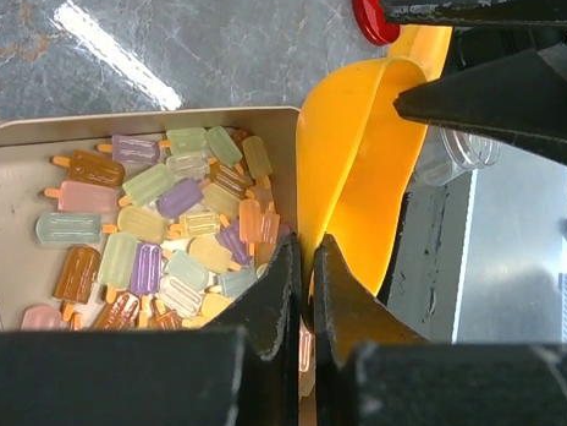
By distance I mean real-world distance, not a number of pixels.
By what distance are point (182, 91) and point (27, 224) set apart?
11.9 centimetres

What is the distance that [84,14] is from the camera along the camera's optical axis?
0.840ft

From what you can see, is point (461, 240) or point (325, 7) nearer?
point (325, 7)

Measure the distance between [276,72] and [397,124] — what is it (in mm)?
171

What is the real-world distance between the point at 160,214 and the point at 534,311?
60.0 cm

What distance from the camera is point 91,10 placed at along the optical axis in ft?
0.848

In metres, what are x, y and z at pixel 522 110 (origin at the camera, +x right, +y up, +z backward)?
(0.088, 0.038, -0.170)

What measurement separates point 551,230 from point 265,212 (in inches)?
25.85

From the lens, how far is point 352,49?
43.2 cm

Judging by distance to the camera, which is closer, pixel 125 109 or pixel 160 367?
pixel 160 367

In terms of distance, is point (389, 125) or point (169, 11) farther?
point (169, 11)

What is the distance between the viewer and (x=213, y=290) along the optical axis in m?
0.286

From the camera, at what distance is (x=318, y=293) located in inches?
3.96

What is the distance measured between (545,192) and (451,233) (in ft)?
1.266

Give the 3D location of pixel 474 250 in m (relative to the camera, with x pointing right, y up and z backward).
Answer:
(0.225, -0.044, -0.553)

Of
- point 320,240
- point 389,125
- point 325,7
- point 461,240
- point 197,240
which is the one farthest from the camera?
point 461,240

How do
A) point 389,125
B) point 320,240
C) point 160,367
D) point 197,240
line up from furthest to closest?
point 197,240 → point 389,125 → point 320,240 → point 160,367

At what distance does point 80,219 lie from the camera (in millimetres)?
238

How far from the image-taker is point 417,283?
453 millimetres

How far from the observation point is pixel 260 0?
35.4 cm

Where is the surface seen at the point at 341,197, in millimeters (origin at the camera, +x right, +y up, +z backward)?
(23, 6, -191)

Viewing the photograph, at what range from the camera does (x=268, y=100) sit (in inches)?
13.61

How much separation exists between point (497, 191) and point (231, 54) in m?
0.452
